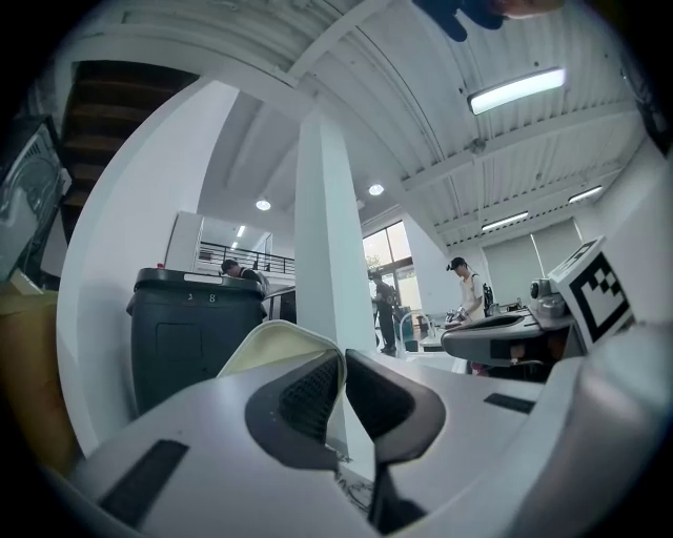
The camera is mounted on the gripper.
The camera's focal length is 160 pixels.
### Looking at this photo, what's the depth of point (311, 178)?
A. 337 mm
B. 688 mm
B. 688 mm

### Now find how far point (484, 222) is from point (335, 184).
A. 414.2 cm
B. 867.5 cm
A. 414.2 cm

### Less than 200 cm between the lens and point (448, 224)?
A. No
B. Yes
A. No

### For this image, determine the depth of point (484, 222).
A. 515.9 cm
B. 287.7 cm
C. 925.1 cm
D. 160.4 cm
B. 287.7 cm

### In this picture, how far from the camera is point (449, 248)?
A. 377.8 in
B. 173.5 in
B. 173.5 in

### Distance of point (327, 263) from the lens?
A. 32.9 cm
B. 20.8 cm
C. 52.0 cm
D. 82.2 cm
C. 52.0 cm

